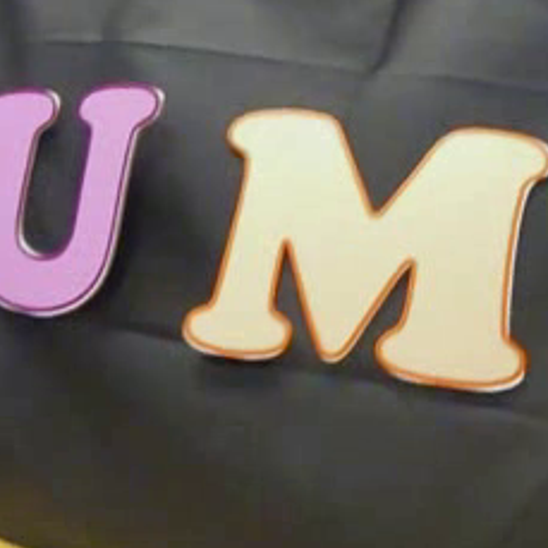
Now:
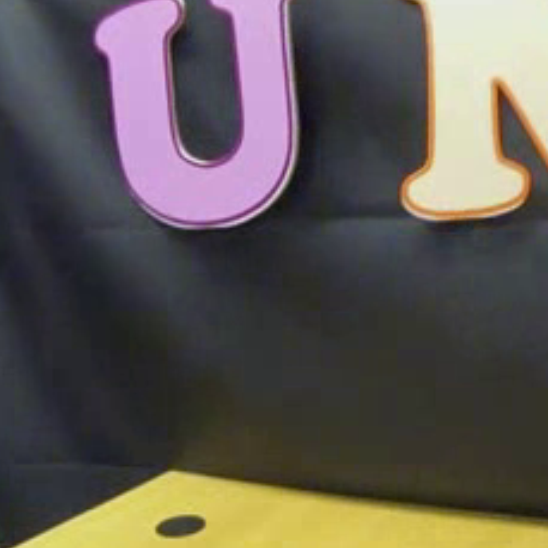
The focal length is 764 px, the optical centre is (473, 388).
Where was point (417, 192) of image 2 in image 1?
[197, 325]
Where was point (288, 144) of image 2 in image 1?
[105, 257]
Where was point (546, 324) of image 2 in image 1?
[274, 456]
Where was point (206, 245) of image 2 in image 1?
[20, 326]
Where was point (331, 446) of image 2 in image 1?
[79, 526]
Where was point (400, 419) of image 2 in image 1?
[140, 515]
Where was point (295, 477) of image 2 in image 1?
[45, 547]
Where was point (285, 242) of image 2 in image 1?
[83, 341]
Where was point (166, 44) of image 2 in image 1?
[34, 138]
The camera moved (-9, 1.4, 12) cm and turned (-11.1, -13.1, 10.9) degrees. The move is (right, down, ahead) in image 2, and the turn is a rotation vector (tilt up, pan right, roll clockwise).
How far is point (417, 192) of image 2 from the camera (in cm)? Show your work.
Match in image 1: (197, 325)
Lens distortion: too large to triangulate
Estimated depth ≈ 70.6 cm
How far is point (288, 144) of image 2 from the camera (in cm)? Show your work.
Match in image 1: (105, 257)
Lens distortion: too large to triangulate
Estimated depth ≈ 71.4 cm
